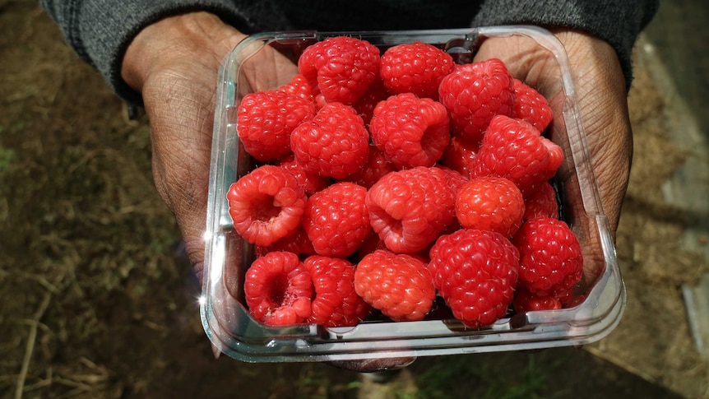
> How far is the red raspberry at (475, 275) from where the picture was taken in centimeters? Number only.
21.0
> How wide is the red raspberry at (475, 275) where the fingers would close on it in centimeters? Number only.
2.4
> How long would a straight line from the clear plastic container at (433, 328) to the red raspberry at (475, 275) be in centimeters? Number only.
2.0
